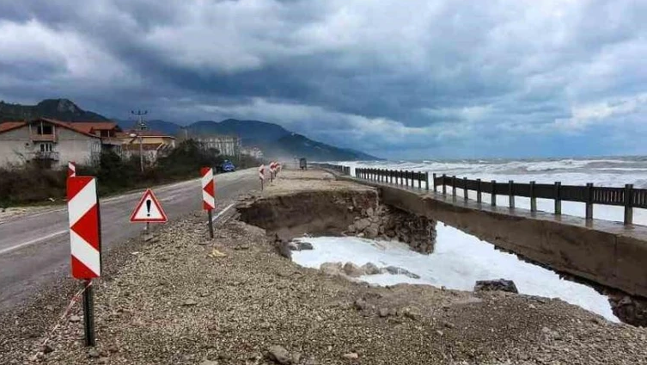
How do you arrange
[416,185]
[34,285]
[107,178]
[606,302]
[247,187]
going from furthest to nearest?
[107,178], [247,187], [416,185], [606,302], [34,285]

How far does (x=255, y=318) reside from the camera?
493cm

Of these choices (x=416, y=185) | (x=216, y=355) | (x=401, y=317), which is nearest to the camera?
(x=216, y=355)

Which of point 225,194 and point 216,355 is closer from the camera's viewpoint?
point 216,355

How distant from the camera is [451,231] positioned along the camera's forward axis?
20.7 meters

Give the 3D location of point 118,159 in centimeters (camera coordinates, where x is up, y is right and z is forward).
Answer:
(182, -1630, 4114)

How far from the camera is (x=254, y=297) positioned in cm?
570

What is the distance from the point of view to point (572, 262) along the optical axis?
8480 mm

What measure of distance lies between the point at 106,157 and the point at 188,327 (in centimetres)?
3830

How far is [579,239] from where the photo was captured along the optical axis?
27.1 feet

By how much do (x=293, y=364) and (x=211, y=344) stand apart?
84 cm

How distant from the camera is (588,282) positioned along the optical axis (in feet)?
26.4

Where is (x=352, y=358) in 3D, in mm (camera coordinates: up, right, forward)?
(-1379, 236, 3905)

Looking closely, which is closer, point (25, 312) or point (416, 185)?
point (25, 312)

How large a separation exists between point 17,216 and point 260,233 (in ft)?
31.4

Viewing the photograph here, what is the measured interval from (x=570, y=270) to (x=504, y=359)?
18.0 feet

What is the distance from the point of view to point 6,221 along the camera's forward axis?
15163 millimetres

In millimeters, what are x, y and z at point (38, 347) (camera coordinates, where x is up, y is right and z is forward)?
(-1358, -2339, 4309)

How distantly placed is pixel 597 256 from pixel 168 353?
6794 mm

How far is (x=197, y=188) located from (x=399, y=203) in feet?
43.8

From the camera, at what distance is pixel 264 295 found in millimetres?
5771

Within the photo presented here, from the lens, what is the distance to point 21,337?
183 inches
